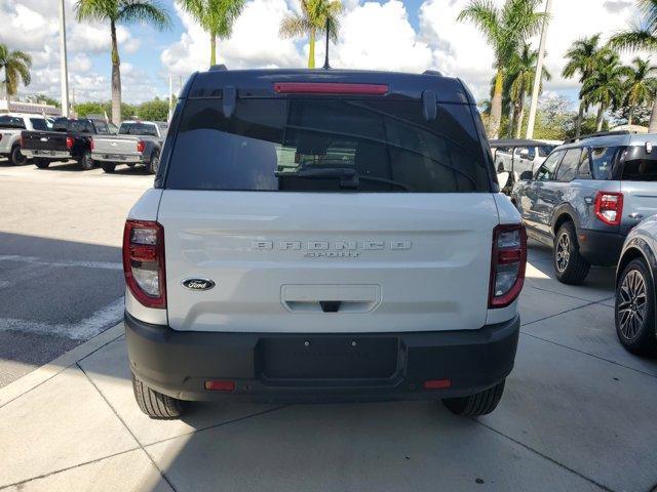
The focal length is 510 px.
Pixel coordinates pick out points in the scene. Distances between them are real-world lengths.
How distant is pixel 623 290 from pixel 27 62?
2701 inches

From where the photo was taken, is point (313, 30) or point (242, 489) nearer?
point (242, 489)

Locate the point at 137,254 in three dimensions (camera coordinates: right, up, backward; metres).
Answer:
(-0.85, -0.04, -2.28)

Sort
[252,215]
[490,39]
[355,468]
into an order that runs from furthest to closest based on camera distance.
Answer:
1. [490,39]
2. [355,468]
3. [252,215]

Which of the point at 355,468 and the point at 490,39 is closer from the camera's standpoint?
the point at 355,468

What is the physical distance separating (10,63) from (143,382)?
6769cm

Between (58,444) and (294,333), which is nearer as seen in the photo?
(294,333)

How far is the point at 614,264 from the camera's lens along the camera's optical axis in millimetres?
5688

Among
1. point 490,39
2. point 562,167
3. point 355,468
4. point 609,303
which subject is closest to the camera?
point 355,468

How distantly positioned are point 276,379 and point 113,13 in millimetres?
26270

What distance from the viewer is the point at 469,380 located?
2391 millimetres

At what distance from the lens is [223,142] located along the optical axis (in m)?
2.40

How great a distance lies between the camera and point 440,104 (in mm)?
2523

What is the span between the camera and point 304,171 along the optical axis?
2.33m

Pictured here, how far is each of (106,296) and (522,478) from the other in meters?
4.28

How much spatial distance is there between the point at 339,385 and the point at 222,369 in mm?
526

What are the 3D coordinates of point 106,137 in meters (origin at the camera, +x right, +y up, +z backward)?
(-7.39, 3.60, -17.12)

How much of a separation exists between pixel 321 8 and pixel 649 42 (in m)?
15.5

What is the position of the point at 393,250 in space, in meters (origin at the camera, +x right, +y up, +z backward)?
(0.29, -0.02, -2.29)

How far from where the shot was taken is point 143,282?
2.30 metres

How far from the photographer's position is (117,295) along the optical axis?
17.5ft

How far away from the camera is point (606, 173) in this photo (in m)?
5.62

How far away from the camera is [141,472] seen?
258cm
